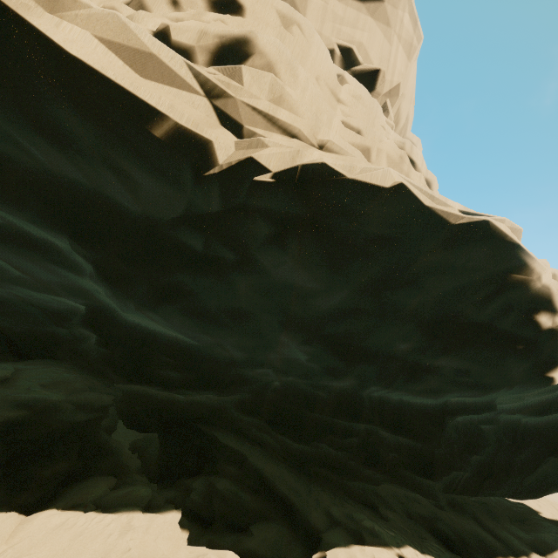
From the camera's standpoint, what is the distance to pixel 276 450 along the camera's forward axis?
1281cm

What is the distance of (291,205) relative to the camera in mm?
4391

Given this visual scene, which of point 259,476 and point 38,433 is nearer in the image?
point 38,433

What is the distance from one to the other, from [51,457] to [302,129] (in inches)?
350

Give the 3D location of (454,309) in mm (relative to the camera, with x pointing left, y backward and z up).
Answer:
(-3891, -6180, -686)

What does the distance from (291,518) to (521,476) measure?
35.8 ft

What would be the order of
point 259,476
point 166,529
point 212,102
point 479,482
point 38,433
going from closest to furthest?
point 212,102
point 166,529
point 38,433
point 259,476
point 479,482

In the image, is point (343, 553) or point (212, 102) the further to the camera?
point (343, 553)

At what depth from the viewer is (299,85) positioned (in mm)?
6266

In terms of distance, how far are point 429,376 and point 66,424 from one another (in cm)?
909

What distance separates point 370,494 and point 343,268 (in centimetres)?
1274

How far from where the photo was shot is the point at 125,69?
160 inches

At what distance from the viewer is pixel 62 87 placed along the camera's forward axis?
375cm

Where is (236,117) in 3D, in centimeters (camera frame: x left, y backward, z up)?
(76, -500, 290)

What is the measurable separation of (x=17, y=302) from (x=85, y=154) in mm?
7514

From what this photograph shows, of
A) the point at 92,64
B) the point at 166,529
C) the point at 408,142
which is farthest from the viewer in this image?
the point at 408,142

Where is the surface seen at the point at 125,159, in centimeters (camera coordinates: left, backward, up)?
(246, -449, 193)

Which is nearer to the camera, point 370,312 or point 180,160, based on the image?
point 180,160

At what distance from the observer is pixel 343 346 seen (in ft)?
22.1

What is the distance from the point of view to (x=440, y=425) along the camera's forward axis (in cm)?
901

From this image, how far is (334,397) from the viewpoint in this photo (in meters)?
8.74

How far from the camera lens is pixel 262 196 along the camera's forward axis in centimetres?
447

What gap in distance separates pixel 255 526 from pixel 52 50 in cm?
1212
